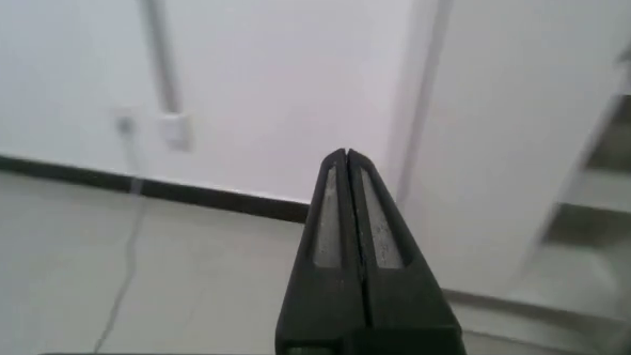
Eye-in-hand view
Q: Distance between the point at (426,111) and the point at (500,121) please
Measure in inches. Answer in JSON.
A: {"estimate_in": 4.1}
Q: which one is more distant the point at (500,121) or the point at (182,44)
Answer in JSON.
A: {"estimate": "point at (182,44)"}
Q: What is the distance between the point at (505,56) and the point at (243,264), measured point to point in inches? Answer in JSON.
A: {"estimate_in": 28.6}
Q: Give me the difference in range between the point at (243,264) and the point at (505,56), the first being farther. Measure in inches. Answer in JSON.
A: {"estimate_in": 17.7}
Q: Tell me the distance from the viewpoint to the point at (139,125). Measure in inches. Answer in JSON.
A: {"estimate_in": 37.0}
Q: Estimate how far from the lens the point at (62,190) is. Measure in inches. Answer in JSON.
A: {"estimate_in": 42.3}
